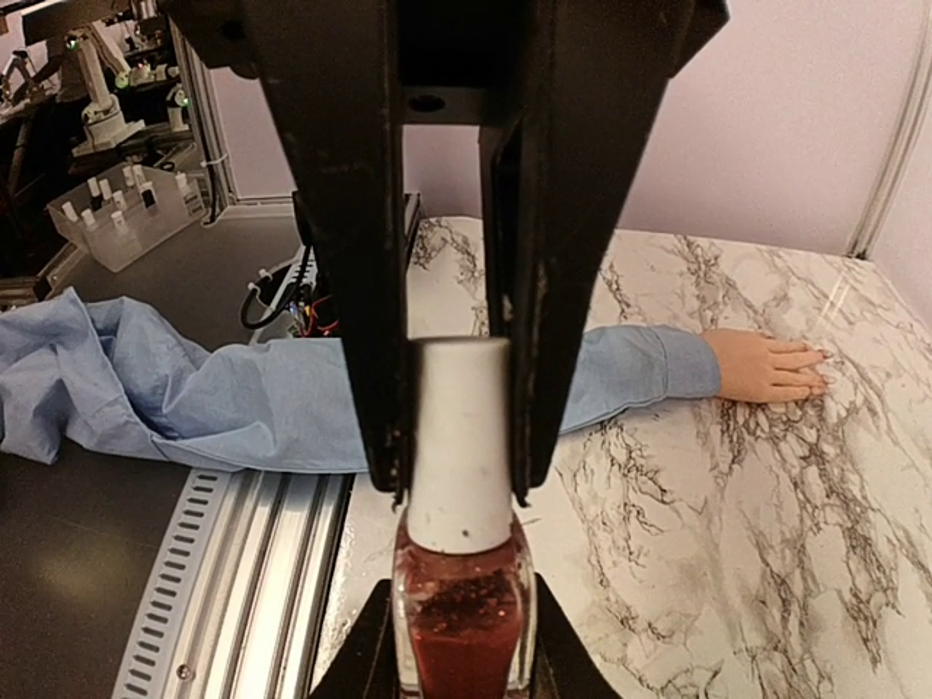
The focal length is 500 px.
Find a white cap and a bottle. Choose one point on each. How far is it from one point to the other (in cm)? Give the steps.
White cap: pixel (460, 481), depth ≈ 6.7 cm
Bottle: pixel (463, 596), depth ≈ 6.4 cm
Gap across the image ≈ 1.6 cm
Depth gap = 6.7 − 6.4 = 0.3 cm
Total distance = √(gap across the image² + depth gap²) = √(1.6² + 0.3²) = 1.6 cm
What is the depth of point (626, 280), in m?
0.535
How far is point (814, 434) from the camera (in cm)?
36.8
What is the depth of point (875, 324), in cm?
48.0
